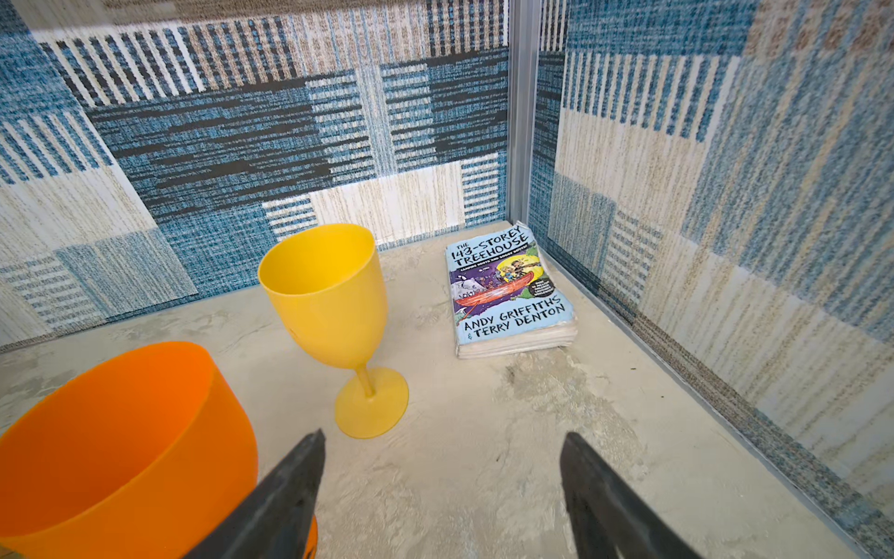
Side to side, the width of the book at (513,315) is about 12.3 cm.
From the lens, the book at (513,315) is about 35.2 cm away.
